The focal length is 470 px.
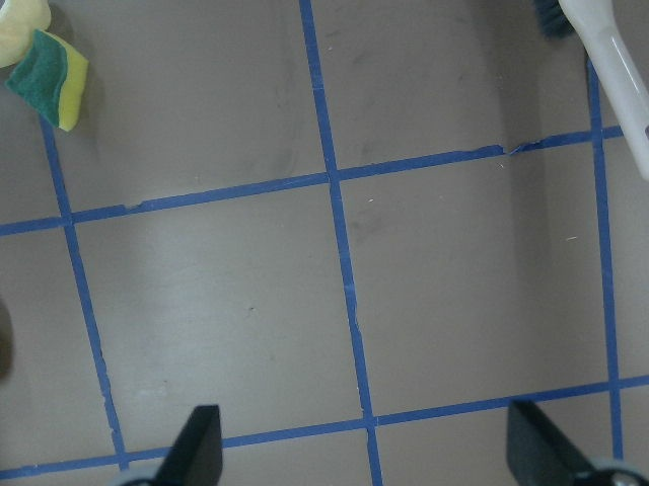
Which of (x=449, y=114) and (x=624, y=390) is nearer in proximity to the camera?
(x=449, y=114)

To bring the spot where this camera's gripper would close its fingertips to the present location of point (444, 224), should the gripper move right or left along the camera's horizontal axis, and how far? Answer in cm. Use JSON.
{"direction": "right", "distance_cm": 9.3}

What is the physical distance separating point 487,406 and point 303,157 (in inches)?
11.67

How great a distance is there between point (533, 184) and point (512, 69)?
10.3cm

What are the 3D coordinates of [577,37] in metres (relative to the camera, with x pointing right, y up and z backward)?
(0.214, 0.175, -0.404)

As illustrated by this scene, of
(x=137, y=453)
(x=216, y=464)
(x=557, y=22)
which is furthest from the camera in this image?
(x=137, y=453)

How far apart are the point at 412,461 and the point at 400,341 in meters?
0.12

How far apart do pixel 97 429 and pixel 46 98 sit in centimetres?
31.2

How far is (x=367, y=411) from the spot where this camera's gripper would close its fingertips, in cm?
31.6

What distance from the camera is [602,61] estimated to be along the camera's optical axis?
13.74 inches

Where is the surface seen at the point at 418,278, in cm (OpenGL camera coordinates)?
(8.1, -3.6, -43.6)

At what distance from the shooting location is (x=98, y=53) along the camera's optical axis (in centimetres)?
40.7

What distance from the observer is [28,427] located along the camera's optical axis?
1.501 feet

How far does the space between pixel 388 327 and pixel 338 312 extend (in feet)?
0.17

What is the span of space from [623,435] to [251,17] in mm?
527

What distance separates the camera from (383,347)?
17.55 inches

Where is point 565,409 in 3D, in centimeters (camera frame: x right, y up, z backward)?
(22.9, -16.6, -45.5)

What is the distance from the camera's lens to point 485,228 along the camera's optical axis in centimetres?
42.9

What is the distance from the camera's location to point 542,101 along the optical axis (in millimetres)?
412

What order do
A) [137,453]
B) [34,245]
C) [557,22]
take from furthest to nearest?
[137,453] > [34,245] > [557,22]

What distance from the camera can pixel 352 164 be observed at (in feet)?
1.38

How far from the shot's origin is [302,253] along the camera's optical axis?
43.2 centimetres

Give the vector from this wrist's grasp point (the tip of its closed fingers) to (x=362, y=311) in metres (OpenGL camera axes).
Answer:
(0.019, -0.007, -0.281)

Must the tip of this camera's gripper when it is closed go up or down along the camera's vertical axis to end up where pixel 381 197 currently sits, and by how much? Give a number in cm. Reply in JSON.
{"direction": "up", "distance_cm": 9.8}

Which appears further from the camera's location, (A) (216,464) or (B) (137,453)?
(B) (137,453)

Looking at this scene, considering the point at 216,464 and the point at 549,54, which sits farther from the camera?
the point at 549,54

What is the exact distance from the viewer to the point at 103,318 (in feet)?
1.45
